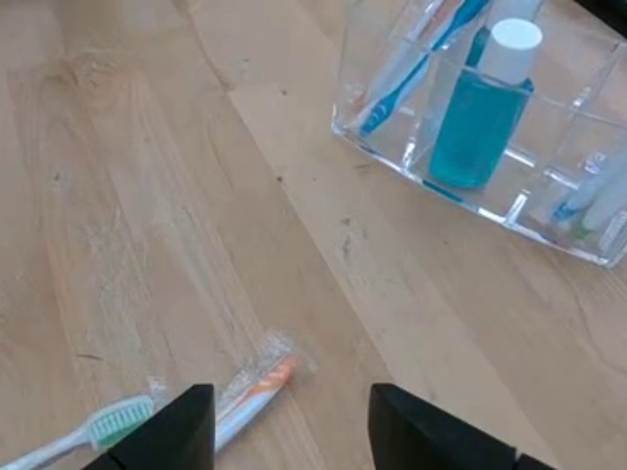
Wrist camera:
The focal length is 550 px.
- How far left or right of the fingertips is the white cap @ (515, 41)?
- right 0.113 m
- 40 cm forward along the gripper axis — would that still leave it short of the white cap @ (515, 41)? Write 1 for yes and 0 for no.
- 0
